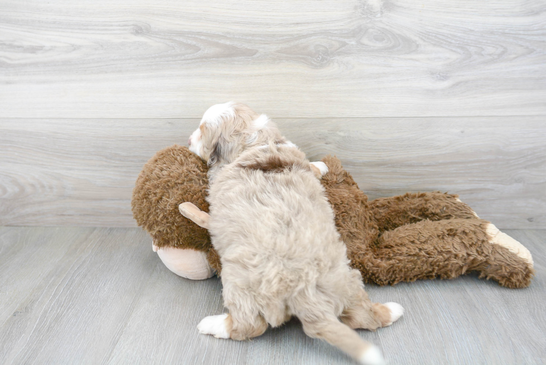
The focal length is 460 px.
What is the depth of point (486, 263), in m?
0.638
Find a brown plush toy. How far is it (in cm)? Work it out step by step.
Location: (357, 223)
Endpoints: (132, 203), (530, 256)
Size in the image = √((530 − 132)² + (256 − 203)²) = 402 px
Physical size ≈ 56.0 cm
Depth = focal length × physical size ÷ size in the image = 460 × 56.0 ÷ 402 = 64.1 cm
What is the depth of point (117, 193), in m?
0.803
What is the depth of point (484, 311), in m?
0.603
